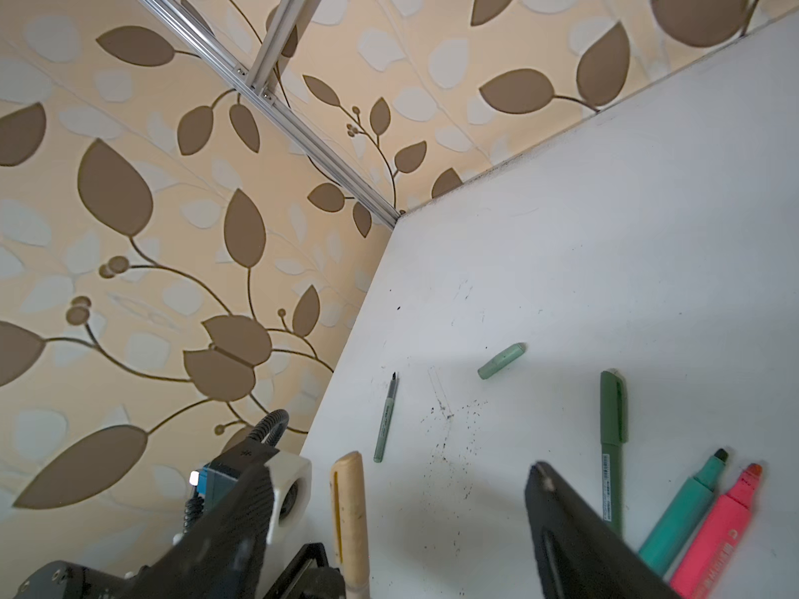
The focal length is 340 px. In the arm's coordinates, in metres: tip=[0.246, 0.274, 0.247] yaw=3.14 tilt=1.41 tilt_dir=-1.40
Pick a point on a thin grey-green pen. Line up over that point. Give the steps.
Thin grey-green pen: at (392, 390)
Going straight down, the gripper lands: below the picture
Gap right in the picture ≈ -0.243 m
Gap up in the picture ≈ 0.262 m
Picture right, in the arm's axes = (cos(yaw), sin(yaw)) = (cos(3.14), sin(3.14)) = (-1.000, 0.002)
Picture up, in the arm's axes = (-sin(yaw), cos(yaw)) = (-0.002, -1.000)
Move = gap right × picture right + gap up × picture up = -0.243 × (-1.000, 0.002) + 0.262 × (-0.002, -1.000) = (0.242, -0.262) m
Goal = tip + move = (0.246, 0.274) + (0.242, -0.262) = (0.488, 0.012) m
Distance to move = √(0.242² + (-0.262)²) = 0.357 m
Lined up before the move (within 0.02 m)? 0.357 ≥ 0.02, so no
